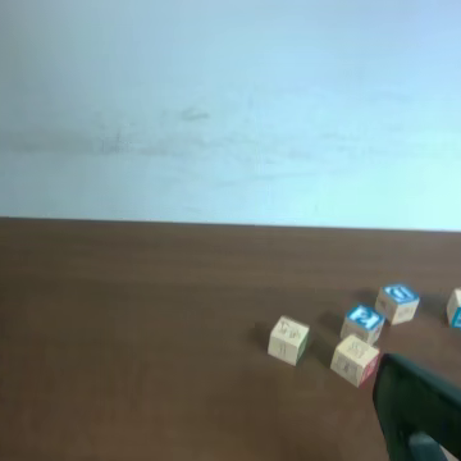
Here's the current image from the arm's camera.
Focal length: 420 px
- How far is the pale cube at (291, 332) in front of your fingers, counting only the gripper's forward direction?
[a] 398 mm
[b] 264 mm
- b
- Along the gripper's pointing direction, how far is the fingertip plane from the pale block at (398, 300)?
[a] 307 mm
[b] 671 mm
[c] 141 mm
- a
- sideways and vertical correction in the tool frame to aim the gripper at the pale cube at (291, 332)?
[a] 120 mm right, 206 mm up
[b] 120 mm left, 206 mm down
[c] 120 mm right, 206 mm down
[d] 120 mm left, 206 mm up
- c
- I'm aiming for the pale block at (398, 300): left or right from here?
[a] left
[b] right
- b
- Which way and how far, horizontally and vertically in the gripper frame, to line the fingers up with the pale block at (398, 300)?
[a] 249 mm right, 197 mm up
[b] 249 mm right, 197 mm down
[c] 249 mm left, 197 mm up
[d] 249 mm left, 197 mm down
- b
